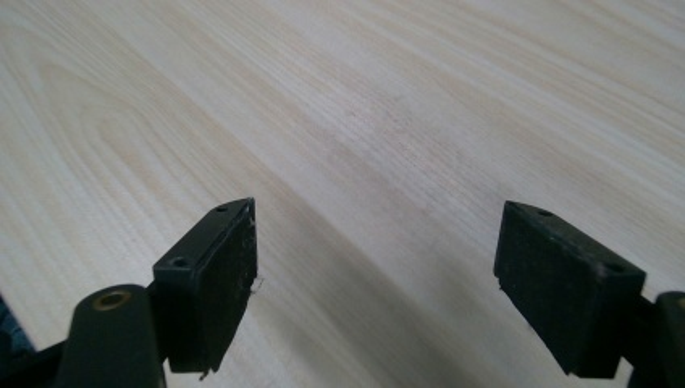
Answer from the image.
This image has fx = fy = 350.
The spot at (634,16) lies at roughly 15.4 cm from the camera.
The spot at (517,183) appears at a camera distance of 13.4 cm.
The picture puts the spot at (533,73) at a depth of 14.9 cm.
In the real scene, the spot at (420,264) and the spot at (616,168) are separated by 8.3 cm, point to point.
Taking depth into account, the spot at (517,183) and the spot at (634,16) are 9.8 cm apart.
